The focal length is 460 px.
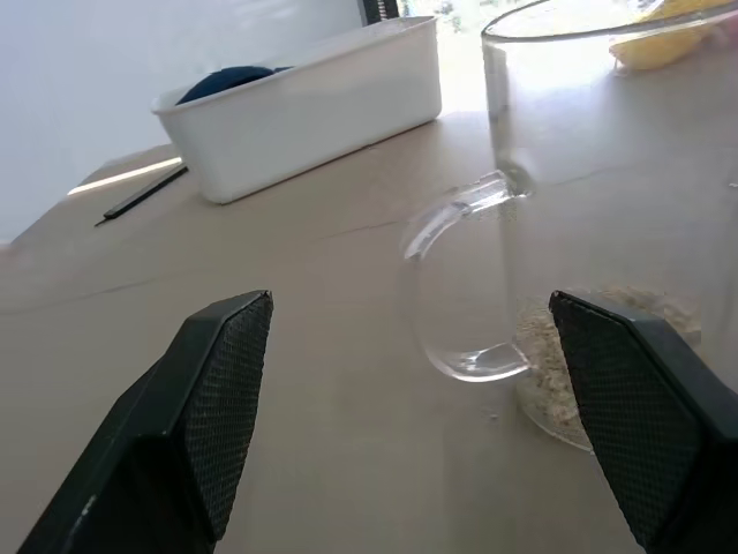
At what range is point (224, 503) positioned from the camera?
6.9 cm

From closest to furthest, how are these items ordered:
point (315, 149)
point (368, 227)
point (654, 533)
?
point (654, 533) → point (368, 227) → point (315, 149)

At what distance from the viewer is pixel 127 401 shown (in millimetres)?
60

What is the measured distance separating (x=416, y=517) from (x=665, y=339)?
77mm

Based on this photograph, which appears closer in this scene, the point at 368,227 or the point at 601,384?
the point at 601,384

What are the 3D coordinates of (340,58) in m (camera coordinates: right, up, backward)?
(-0.024, 0.170, -0.351)

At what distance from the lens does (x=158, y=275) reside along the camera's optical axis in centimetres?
28.7

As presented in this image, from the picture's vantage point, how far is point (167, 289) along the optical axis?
0.27 metres

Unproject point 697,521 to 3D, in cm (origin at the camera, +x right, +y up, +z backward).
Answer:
(4.3, -3.2, -5.9)

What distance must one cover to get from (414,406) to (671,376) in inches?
3.54

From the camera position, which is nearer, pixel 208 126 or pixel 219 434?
pixel 219 434

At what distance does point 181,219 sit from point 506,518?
0.34 m

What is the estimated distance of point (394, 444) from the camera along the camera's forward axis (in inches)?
5.30

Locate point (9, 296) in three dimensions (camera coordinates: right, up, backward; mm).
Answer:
(-261, -14, -321)

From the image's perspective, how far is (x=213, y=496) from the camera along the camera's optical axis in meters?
0.07

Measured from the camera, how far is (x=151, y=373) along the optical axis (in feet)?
0.21

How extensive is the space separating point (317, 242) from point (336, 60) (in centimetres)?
17.0

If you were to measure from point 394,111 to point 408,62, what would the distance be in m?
0.04

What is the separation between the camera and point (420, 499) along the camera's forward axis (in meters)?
0.12

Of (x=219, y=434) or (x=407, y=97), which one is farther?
(x=407, y=97)

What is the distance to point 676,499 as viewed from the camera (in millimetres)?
61

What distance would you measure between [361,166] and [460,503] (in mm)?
293

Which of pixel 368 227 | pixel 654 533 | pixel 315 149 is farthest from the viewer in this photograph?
pixel 315 149
